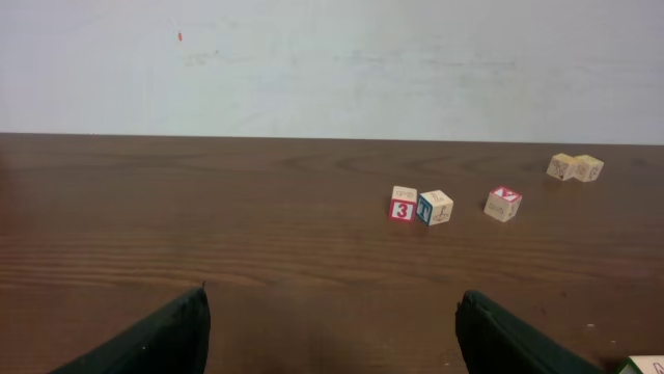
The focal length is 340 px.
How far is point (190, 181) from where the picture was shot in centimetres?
46.6

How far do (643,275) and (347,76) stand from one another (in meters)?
0.457

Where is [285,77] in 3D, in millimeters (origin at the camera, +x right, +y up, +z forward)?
(-79, 180, 551)

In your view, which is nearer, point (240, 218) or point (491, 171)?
point (240, 218)

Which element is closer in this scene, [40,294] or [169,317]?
[169,317]

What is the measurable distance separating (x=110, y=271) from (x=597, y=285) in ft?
1.568

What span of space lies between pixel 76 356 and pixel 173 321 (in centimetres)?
25.0

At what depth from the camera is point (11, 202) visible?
406 millimetres

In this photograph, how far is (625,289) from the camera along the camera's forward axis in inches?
13.00

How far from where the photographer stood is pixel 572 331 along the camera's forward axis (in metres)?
0.286

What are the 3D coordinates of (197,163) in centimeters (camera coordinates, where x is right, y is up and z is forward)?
(-20.8, 3.7, 51.2)

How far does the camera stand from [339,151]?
0.567m

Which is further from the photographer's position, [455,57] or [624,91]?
[624,91]

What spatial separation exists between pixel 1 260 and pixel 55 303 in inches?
3.90

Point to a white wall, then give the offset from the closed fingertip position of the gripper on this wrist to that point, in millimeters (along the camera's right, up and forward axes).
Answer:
[332, 62], offset (-2, 235, 447)

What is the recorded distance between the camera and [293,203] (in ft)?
1.418

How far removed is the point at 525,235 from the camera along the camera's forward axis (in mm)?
397

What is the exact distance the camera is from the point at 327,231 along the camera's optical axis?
38.8cm
